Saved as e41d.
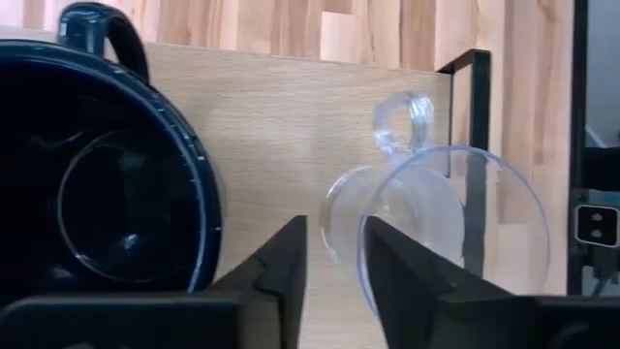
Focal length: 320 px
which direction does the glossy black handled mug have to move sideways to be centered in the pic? right
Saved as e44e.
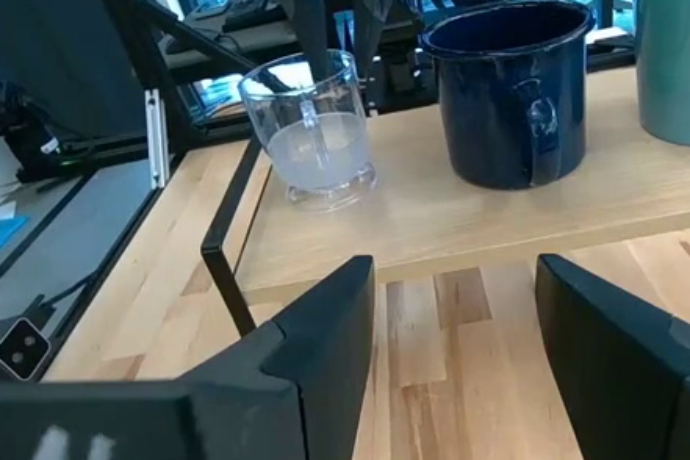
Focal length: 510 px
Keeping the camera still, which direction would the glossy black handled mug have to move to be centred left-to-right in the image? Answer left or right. left
